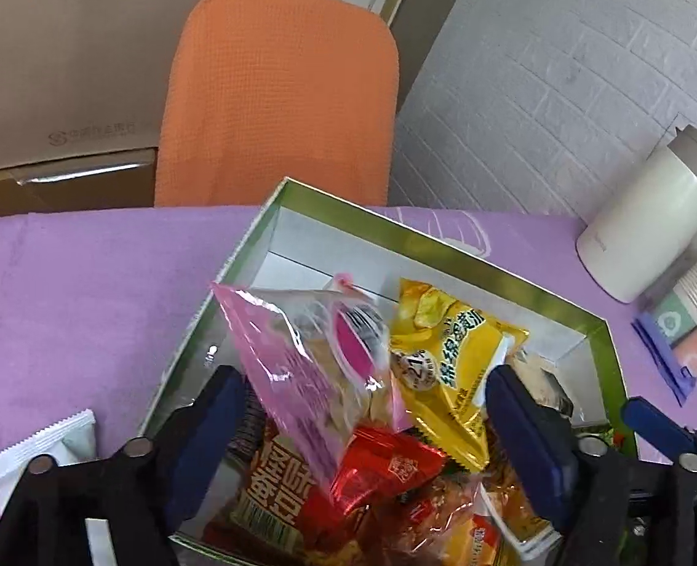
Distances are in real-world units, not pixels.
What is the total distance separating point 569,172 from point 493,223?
281 mm

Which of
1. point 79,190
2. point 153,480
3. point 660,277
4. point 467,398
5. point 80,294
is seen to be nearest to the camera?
point 153,480

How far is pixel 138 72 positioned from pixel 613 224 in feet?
2.33

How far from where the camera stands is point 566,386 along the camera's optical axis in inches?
10.85

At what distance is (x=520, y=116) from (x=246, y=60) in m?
0.52

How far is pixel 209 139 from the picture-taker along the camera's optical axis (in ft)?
1.49

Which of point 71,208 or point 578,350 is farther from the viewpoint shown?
point 71,208

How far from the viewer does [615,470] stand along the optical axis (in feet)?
0.19

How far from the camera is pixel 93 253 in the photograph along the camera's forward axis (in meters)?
0.22

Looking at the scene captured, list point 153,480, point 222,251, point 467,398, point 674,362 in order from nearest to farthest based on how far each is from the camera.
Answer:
1. point 153,480
2. point 467,398
3. point 222,251
4. point 674,362

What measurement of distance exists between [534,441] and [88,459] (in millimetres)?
180

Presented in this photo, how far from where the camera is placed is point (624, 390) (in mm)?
212

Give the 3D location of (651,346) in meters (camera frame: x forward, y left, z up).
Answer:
(0.384, -0.405, -0.090)

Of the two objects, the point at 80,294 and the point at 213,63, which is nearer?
the point at 80,294

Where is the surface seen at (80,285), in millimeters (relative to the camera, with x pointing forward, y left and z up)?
(203, 175, -3)

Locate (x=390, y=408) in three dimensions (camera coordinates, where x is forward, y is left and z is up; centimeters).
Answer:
(15.8, -1.8, -5.5)

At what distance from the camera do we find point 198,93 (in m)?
0.41

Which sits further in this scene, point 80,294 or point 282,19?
point 282,19

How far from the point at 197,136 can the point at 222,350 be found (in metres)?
0.35

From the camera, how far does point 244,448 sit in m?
0.15

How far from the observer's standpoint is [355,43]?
0.48m

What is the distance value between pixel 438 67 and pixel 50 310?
92.7cm

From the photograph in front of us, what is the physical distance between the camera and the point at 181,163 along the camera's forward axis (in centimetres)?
45.3
